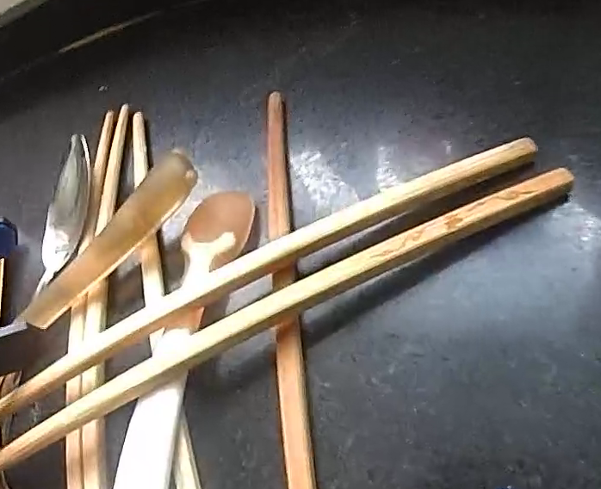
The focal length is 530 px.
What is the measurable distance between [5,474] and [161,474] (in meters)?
0.087

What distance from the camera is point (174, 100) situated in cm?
22.4

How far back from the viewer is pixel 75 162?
20.3 centimetres

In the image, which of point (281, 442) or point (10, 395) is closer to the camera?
point (281, 442)

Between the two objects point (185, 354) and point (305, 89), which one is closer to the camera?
point (185, 354)

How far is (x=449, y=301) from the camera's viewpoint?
0.141 meters

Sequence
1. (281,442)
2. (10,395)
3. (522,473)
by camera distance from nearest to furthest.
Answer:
(522,473), (281,442), (10,395)

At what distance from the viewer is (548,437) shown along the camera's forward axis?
0.380ft

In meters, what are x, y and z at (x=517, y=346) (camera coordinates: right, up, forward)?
(0.057, -0.026, 0.129)

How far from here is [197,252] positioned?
6.68 inches

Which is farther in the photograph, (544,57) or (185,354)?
(544,57)

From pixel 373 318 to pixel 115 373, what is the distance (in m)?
0.089

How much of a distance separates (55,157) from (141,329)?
130 millimetres

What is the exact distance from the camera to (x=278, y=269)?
157mm

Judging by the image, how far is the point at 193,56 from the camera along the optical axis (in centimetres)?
23.6

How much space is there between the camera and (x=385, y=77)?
0.189 metres

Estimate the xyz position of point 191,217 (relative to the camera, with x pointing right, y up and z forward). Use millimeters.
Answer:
(-37, 10, 180)

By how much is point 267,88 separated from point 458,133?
0.262 feet

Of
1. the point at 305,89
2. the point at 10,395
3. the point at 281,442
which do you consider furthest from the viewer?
the point at 305,89

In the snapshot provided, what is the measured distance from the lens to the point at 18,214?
233mm

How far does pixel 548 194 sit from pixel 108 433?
0.157 m

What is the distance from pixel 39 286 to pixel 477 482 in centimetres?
18.0

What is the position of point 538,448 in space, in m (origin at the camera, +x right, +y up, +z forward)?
(0.059, -0.050, 0.115)
